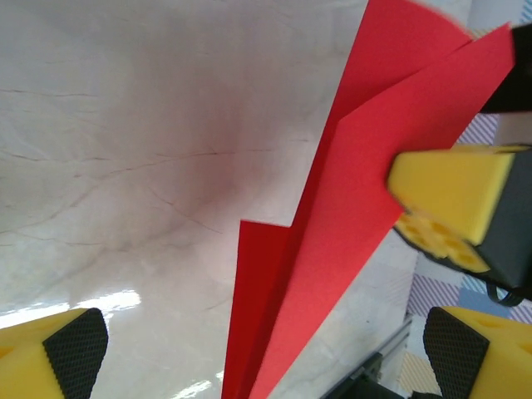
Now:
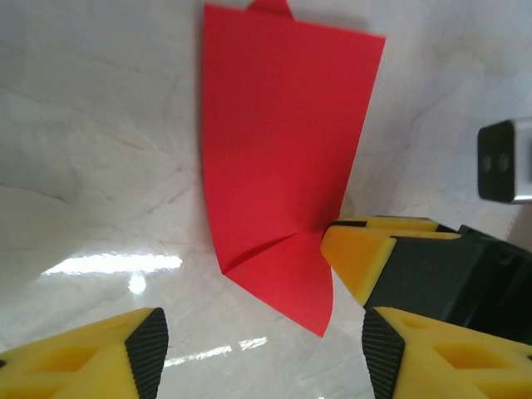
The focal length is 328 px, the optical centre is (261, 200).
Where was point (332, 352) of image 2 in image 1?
hidden
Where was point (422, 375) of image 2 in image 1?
on the gripper
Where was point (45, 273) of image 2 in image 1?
out of view
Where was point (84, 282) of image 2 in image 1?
out of view
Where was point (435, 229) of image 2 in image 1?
moved
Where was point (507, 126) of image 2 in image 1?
moved
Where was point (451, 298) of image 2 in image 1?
moved
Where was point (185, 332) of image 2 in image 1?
[110, 329]
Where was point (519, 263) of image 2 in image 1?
moved
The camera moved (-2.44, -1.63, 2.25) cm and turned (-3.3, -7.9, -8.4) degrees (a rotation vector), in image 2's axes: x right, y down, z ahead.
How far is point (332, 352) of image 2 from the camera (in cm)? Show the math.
In image 1: hidden, so can't triangulate
Estimated depth ≈ 26.1 cm
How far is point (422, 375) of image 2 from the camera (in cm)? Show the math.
In image 1: it moves with the camera, so can't triangulate
Estimated depth ≈ 6.1 cm
